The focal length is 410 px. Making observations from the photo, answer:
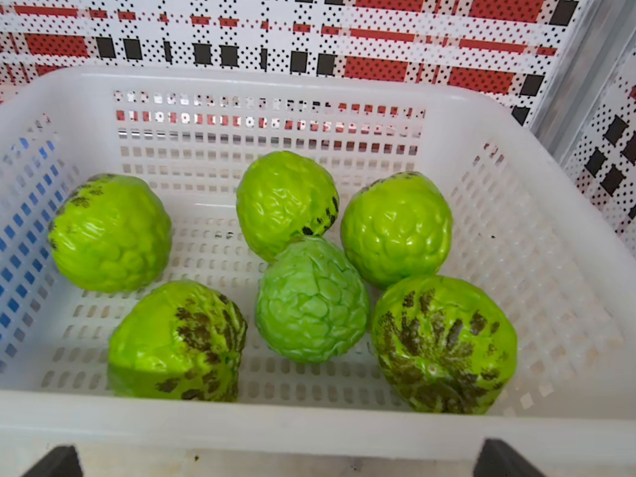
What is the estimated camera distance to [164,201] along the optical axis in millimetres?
346

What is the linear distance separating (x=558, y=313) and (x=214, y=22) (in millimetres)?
403

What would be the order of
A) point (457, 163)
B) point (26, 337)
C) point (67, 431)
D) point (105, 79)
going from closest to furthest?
point (67, 431) → point (26, 337) → point (105, 79) → point (457, 163)

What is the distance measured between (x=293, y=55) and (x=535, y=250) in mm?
323

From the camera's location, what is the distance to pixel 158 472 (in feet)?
0.680

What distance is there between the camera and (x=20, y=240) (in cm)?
23.3

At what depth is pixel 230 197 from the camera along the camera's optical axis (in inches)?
13.86

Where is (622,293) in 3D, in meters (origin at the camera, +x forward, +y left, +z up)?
(0.197, -0.132, -0.023)

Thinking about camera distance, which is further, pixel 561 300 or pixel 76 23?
pixel 76 23

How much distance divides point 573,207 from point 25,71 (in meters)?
0.554

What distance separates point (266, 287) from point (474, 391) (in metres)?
0.116

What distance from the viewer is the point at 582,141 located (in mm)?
475

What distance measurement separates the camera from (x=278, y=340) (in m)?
0.230

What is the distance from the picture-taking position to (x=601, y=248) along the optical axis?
0.707 ft

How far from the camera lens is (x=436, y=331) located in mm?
209

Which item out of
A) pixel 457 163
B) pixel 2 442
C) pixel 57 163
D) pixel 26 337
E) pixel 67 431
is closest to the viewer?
pixel 67 431

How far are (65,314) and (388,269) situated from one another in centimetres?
21.7

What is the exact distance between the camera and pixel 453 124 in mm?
338

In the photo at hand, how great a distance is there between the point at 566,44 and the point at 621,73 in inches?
2.26

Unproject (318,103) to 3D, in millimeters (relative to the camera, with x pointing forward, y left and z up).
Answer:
(329, 2, 101)

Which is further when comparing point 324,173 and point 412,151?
point 412,151

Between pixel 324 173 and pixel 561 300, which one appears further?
pixel 324 173

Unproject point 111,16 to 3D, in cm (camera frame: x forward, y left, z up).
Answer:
(41.8, 22.5, 22.5)
